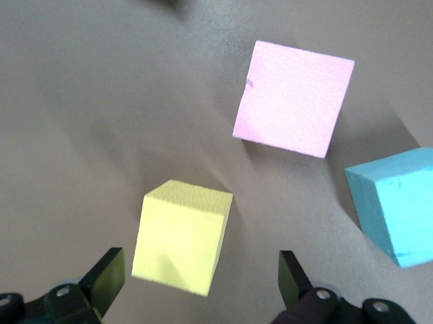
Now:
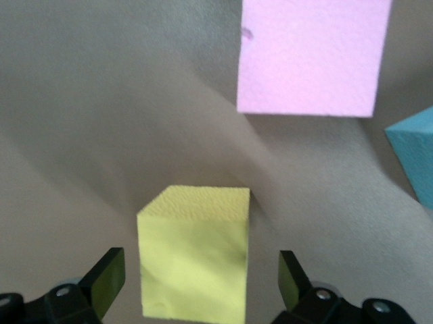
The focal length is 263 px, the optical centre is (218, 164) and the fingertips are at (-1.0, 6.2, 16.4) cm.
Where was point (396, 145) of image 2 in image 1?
[350, 182]
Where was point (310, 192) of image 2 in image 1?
[280, 206]
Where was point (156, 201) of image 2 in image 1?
[159, 189]
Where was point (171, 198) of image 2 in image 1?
[170, 189]
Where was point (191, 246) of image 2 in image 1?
[179, 227]
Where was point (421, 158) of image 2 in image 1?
[362, 195]
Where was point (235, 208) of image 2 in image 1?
[218, 206]
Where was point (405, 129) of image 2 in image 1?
[355, 171]
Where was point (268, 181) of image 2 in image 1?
[248, 191]
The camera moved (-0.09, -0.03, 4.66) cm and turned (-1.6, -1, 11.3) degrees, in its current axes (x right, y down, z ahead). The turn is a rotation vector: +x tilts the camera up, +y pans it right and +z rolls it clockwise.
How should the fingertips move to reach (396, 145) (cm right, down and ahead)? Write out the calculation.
Same point in image 1: (350, 182)
Lens distortion: small
Without the rotation = (350, 182) rotated by (1.6, 1, -11.3) degrees = (356, 148)
Parallax in x = 356 - 396 = -40 px
Pixels from centre = 356 - 218 = 138 px
Depth = (focal length * move right - pixels from centre * move ahead) / parallax = (263 * (-0.09) - 138 * 4.66) / (-40) = (-23.67 - 643.08) / (-40) = -666.75 / (-40) = 16.7 cm
Right of the camera = (x - centre x) * depth / focal length = (396 - 218) * 16.7 / 263 = 11.3 cm
Down from the camera = (y - centre y) * depth / focal length = (145 - 164) * 16.7 / 263 = -1.2 cm
Offset = (right, down, depth) - fingertips = (11.3, -1.2, 16.7) - (-1.0, 6.2, 16.4) = (12.3, -7.4, 0.3) cm
Between the fingers? no
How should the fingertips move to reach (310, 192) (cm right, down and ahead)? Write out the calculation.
Same point in image 1: (280, 206)
Lens distortion: small
Without the rotation = (280, 206) rotated by (1.6, 1, -11.3) degrees = (291, 185)
Parallax in x = 291 - 310 = -19 px
Pixels from centre = 291 - 218 = 73 px
Depth = (focal length * move right - pixels from centre * move ahead) / parallax = (263 * (-0.09) - 73 * 4.66) / (-19) = (-23.67 - 340.18) / (-19) = -363.85 / (-19) = 19.2 cm
Right of the camera = (x - centre x) * depth / focal length = (310 - 218) * 19.2 / 263 = 6.7 cm
Down from the camera = (y - centre y) * depth / focal length = (192 - 164) * 19.2 / 263 = 2.0 cm
Offset = (right, down, depth) - fingertips = (6.7, 2.0, 19.2) - (-1.0, 6.2, 16.4) = (7.7, -4.2, 2.8) cm
Between the fingers? no
